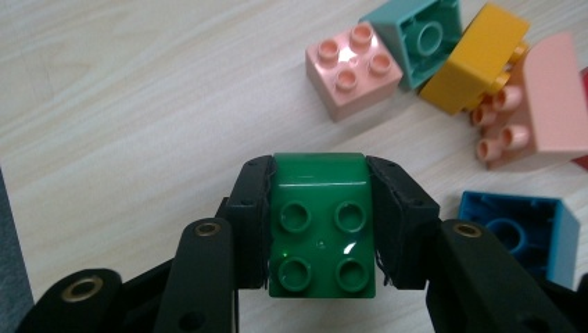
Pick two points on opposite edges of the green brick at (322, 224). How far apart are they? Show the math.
Actual size ~ 4.6 cm
Edge pixels: (322, 154), (322, 297)
Size in the image = 297 - 154 = 143 px
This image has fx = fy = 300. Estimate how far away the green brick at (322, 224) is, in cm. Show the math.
Depth = focal length * actual size / size in the image = 300 * 4.6 / 143 = 9.7 cm
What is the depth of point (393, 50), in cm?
13.1
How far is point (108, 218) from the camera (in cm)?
14.2
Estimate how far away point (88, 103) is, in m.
0.158
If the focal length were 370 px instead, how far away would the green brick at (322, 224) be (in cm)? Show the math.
Depth = focal length * actual size / size in the image = 370 * 4.6 / 143 = 11.9 cm
